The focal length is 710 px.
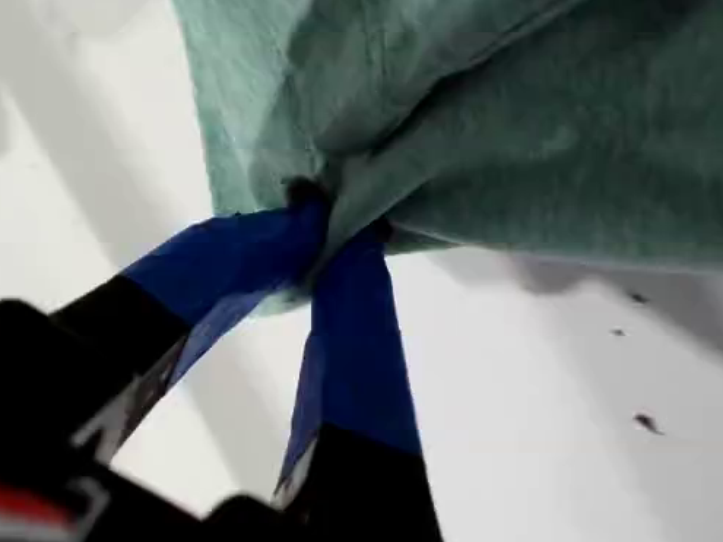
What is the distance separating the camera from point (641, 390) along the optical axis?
163 mm

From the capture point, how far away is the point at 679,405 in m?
0.157

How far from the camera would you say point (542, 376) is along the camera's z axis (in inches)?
7.08

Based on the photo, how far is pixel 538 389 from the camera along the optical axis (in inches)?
7.09
